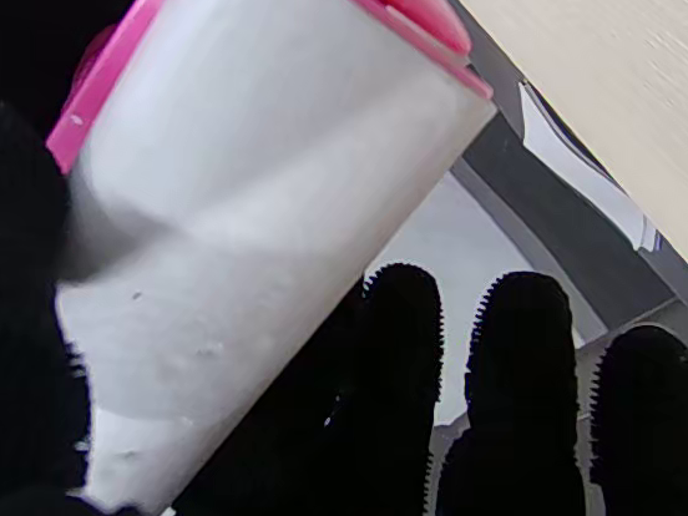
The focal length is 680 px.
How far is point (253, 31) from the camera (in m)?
0.085
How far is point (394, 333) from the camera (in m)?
0.127
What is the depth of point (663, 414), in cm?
11.0
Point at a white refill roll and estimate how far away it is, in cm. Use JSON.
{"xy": [283, 127], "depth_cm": 9.0}
